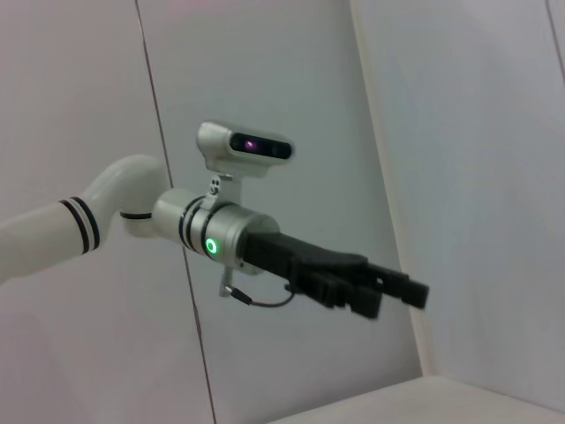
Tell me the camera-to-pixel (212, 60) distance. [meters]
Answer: 0.826
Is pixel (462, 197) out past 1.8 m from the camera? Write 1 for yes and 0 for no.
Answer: 0
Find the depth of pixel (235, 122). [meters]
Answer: 0.836
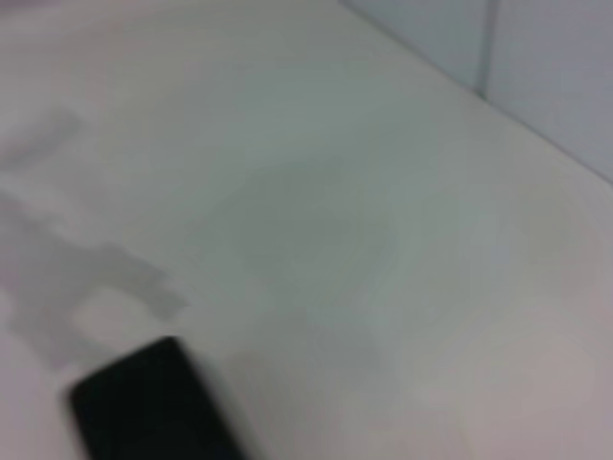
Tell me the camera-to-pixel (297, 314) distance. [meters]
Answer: 0.355
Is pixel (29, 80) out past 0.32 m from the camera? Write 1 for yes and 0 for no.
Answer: 1
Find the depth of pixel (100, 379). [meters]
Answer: 0.308
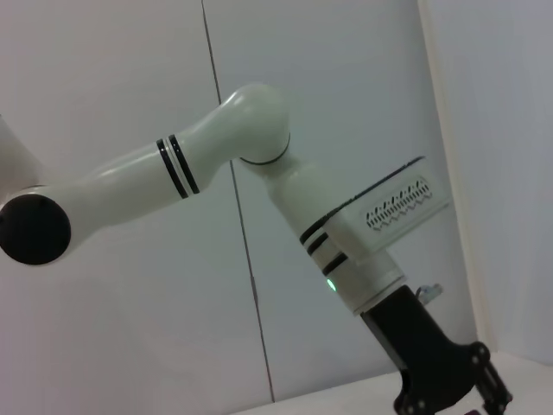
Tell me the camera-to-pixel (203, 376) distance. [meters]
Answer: 0.782
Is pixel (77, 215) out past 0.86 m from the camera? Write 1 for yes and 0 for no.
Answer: 0
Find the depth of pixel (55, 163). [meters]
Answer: 0.731
